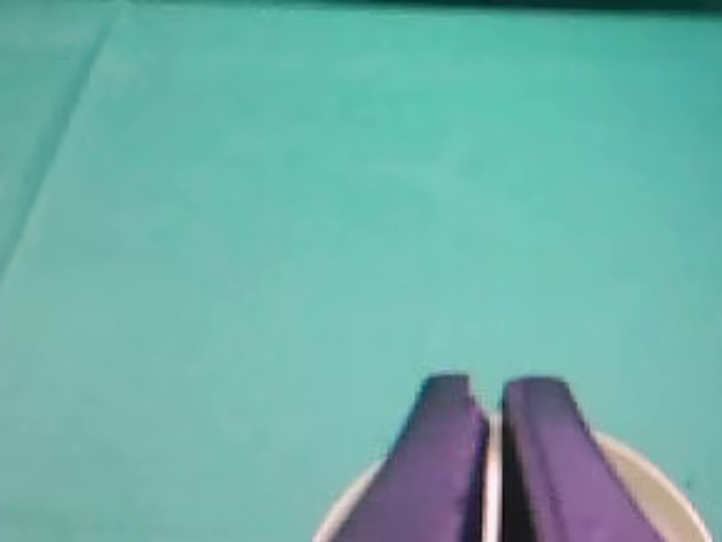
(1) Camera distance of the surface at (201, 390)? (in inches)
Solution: 25.5 in
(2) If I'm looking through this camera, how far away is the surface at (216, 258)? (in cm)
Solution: 69.6 cm
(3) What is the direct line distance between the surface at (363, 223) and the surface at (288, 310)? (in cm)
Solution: 6.7 cm
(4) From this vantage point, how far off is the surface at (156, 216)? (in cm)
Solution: 72.0 cm
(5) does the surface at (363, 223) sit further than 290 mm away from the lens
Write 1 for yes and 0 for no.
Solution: 1
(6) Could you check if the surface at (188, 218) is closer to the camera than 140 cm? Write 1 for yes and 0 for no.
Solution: 1
